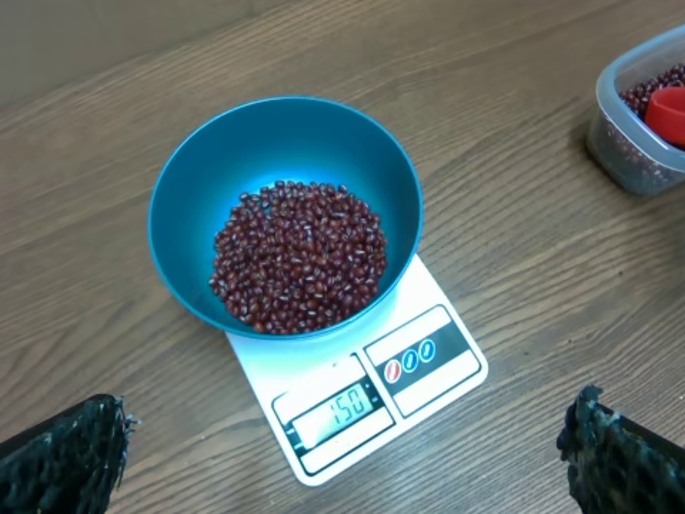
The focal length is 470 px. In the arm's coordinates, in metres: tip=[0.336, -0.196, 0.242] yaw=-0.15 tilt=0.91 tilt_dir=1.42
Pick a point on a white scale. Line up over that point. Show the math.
White scale: pixel (435, 359)
Where the gripper would land: (346, 463)
Gap right in the picture ~ 0.063 m
Gap up in the picture ~ 0.068 m
Picture right, in the arm's axes = (cos(yaw), sin(yaw)) = (cos(-0.15), sin(-0.15)) = (0.989, -0.149)
Picture up, in the arm's axes = (-sin(yaw), cos(yaw)) = (0.149, 0.989)
Move = gap right * picture right + gap up * picture up = 0.063 * (0.989, -0.149) + 0.068 * (0.149, 0.989) = (0.072, 0.058) m
Target = tip + move = (0.336, -0.196) + (0.072, 0.058) = (0.408, -0.138) m
Distance to move = sqrt(0.072**2 + 0.058**2) = 0.092 m
Lined up to begin with (within 0.02 m)? 0.092 >= 0.02, so no
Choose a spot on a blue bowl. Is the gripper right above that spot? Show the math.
Blue bowl: pixel (186, 193)
Where the gripper would land: (346, 463)
Gap right in the picture ~ -0.108 m
Gap up in the picture ~ 0.162 m
Picture right, in the arm's axes = (cos(yaw), sin(yaw)) = (cos(-0.15), sin(-0.15)) = (0.989, -0.149)
Picture up, in the arm's axes = (-sin(yaw), cos(yaw)) = (0.149, 0.989)
Move = gap right * picture right + gap up * picture up = -0.108 * (0.989, -0.149) + 0.162 * (0.149, 0.989) = (-0.083, 0.176) m
Target = tip + move = (0.336, -0.196) + (-0.083, 0.176) = (0.253, -0.020) m
Distance to move = sqrt((-0.083)**2 + 0.176**2) = 0.195 m
Lined up (within 0.02 m)? 0.195 >= 0.02, so no
